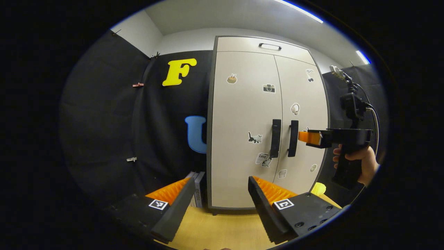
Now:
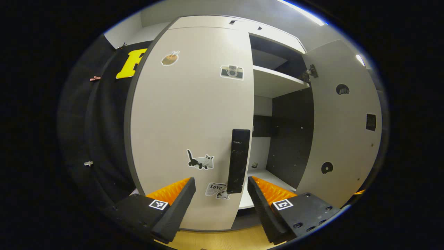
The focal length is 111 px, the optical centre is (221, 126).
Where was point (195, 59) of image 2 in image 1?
[247, 80]
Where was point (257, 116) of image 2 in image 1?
hidden
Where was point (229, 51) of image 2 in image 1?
[265, 74]
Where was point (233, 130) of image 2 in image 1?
[273, 120]
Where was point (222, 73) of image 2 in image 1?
[264, 90]
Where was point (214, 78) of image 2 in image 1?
[260, 93]
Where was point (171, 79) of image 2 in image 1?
[236, 93]
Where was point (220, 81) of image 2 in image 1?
[264, 95]
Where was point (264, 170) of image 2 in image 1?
hidden
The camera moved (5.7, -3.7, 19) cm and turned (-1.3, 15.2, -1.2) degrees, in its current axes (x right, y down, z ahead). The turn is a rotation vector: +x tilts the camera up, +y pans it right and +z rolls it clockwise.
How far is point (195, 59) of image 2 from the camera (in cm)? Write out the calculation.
Same point in image 1: (247, 80)
Lens distortion: too large to triangulate
Depth by eye ≈ 19.4 cm
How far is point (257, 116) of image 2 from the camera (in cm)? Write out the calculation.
Same point in image 1: hidden, so can't triangulate
Depth by eye ≈ 51.5 cm
